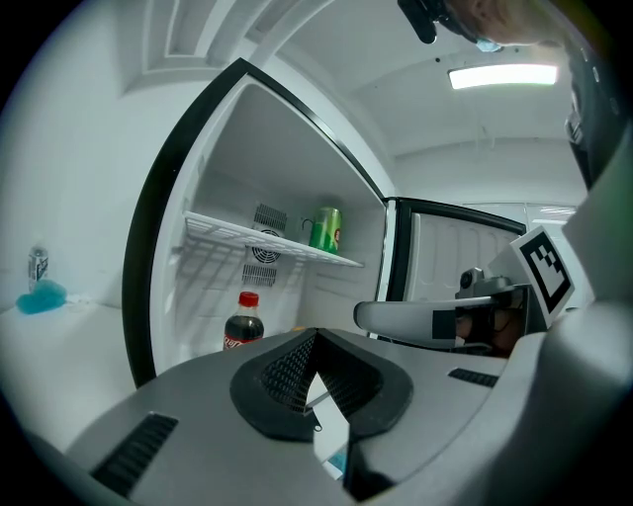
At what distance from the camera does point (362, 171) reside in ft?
0.84

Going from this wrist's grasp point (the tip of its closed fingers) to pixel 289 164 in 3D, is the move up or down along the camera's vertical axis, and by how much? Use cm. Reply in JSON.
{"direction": "up", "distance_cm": 21.5}

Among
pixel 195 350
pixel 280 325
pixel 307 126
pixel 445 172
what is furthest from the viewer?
pixel 445 172

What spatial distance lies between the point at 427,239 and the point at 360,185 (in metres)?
0.20

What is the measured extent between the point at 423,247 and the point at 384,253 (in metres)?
0.09

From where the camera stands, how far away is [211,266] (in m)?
0.27

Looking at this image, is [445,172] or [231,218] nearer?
[231,218]

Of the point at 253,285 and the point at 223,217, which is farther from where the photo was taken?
the point at 253,285

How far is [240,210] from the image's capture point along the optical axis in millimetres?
306

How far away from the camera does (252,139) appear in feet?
0.60

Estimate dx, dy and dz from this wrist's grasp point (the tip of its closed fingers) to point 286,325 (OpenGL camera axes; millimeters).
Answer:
(-92, -157, -303)

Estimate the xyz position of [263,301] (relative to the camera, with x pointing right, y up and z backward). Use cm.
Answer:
(-13.1, -12.1, -36.1)

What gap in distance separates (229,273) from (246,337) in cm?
16.5

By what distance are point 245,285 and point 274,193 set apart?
232 mm

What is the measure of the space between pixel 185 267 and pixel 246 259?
131 mm

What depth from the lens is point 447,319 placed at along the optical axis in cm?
7.2

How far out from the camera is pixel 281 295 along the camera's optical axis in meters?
0.40

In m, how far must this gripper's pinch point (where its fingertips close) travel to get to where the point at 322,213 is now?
0.26

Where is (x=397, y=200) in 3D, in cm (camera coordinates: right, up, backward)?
(20.4, 13.6, -33.2)

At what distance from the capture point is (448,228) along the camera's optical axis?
28.5cm

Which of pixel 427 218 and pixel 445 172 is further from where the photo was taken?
pixel 445 172

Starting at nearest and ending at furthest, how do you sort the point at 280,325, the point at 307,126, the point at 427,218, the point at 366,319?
1. the point at 366,319
2. the point at 307,126
3. the point at 427,218
4. the point at 280,325

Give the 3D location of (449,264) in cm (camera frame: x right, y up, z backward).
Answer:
(31.2, -2.3, -27.7)

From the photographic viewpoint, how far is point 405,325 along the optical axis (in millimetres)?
90

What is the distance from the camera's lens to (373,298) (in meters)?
0.33

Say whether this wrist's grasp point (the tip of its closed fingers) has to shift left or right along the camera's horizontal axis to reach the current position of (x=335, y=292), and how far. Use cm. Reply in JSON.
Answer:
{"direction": "right", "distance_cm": 5.0}

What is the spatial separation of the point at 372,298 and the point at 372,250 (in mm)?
118
